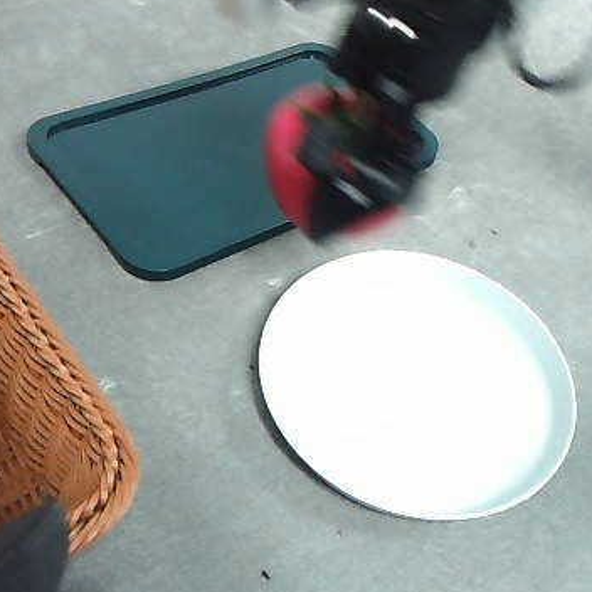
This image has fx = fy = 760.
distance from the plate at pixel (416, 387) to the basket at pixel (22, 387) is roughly 21 cm
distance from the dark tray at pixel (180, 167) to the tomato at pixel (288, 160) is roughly 15 cm
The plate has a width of 19 cm.
